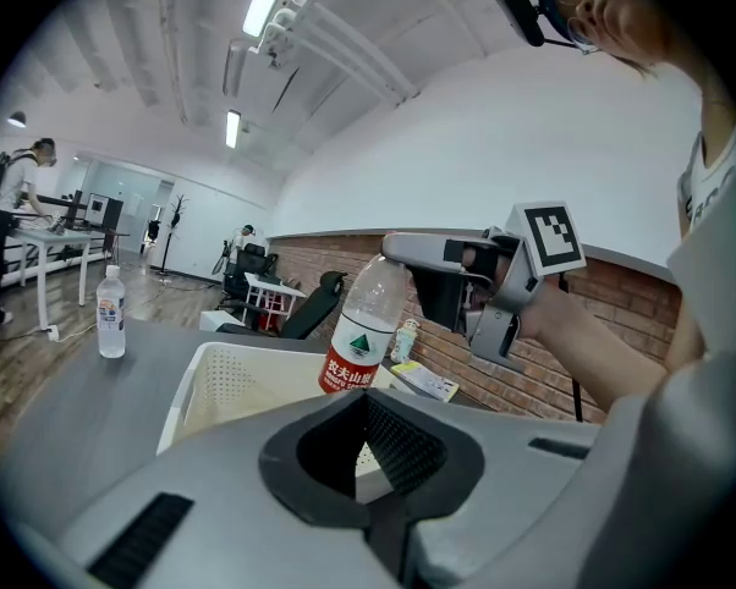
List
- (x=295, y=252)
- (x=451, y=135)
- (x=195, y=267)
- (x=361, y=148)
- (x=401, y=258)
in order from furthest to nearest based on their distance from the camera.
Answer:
(x=195, y=267) > (x=295, y=252) > (x=361, y=148) > (x=451, y=135) > (x=401, y=258)

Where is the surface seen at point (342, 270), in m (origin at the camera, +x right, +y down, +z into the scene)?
(-0.213, -0.205, 1.559)

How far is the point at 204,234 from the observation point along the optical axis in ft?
10.690

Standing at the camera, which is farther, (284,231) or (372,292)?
(284,231)

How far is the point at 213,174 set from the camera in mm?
2990

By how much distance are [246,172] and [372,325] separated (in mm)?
5265

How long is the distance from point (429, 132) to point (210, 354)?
1536 mm

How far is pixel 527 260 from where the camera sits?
12.2cm

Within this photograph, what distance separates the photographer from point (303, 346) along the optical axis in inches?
27.43

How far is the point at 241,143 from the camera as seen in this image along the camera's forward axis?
9.360ft

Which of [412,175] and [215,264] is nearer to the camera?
[412,175]

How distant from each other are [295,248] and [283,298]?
103.5 cm

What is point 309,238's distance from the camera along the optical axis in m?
2.269

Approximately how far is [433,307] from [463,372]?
706mm

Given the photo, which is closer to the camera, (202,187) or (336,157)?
(336,157)

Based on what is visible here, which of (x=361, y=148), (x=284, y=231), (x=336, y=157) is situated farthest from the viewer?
(x=284, y=231)

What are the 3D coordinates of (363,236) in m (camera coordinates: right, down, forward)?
(-0.033, -0.467, 1.448)

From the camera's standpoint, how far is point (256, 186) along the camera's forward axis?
369.2 cm

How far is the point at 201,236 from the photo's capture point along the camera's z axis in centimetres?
321.9

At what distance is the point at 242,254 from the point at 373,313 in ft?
10.741

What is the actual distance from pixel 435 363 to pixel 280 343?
2.306 feet

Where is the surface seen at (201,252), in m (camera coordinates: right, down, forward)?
(-3.807, -0.994, 3.298)

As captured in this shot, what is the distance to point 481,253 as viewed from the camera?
0.480ft
